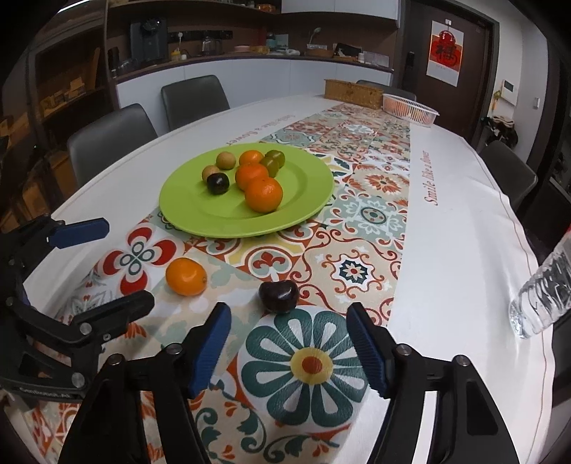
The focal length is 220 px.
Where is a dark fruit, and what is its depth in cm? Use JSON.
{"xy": [278, 297], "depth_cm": 14.8}
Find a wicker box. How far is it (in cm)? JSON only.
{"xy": [369, 97], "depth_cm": 73.1}
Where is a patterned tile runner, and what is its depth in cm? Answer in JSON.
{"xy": [284, 395], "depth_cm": 11.9}
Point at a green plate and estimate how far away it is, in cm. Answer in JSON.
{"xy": [201, 213], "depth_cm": 22.3}
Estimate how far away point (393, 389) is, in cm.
6.2
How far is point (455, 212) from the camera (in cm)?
26.6
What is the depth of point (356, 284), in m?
0.179
